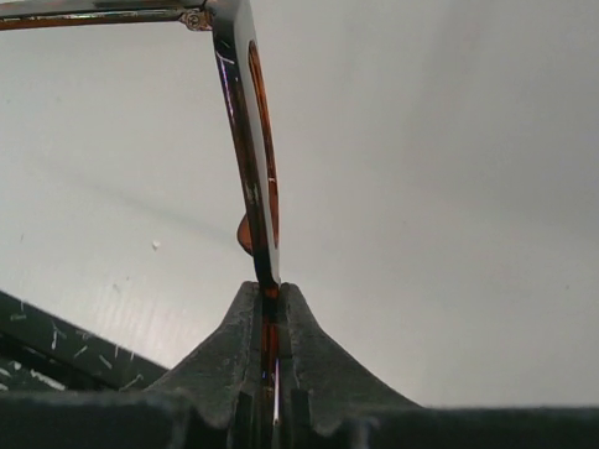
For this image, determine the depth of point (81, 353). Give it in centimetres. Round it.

35 cm

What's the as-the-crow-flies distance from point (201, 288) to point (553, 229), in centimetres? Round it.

21 cm

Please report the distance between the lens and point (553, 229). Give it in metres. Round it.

0.30 m

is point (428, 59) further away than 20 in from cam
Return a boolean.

false

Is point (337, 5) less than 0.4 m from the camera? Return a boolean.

true

